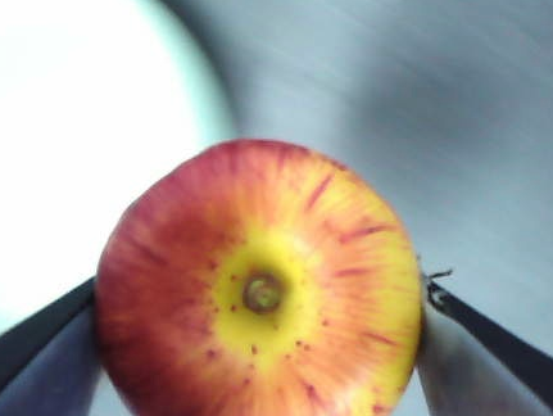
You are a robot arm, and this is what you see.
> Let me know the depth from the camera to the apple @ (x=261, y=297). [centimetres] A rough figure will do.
11 cm
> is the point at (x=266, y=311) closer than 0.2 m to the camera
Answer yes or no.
yes
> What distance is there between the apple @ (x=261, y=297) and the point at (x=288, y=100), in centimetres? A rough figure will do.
17 cm
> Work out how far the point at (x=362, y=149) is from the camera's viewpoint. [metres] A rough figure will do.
0.26 m
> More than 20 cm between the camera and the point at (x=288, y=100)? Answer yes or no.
yes
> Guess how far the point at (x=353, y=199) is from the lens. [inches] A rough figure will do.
5 in
